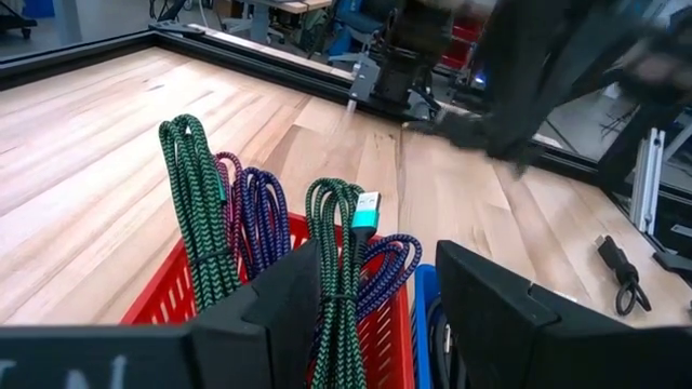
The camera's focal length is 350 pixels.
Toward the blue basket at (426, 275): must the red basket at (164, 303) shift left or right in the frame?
right

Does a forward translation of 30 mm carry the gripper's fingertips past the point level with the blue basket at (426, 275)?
no

